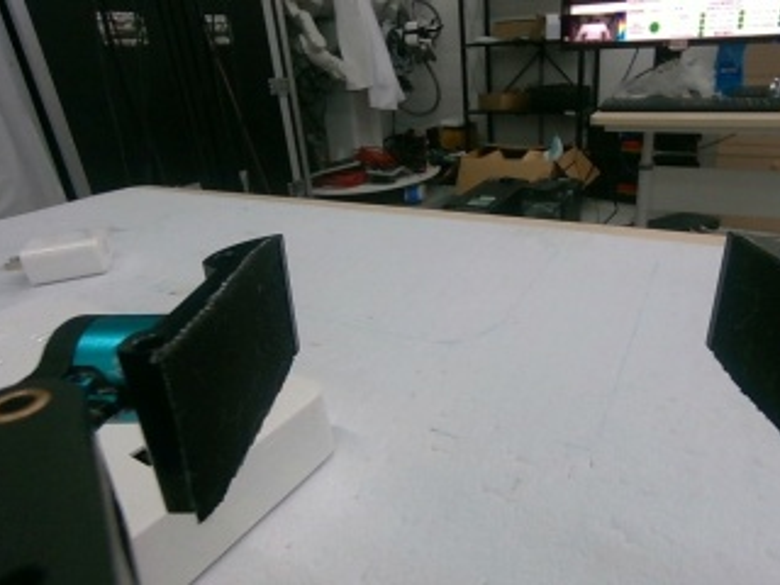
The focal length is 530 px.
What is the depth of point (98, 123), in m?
1.456
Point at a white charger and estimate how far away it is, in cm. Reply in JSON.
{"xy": [64, 257], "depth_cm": 39.4}
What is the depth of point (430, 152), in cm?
338.8
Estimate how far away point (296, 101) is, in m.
2.408
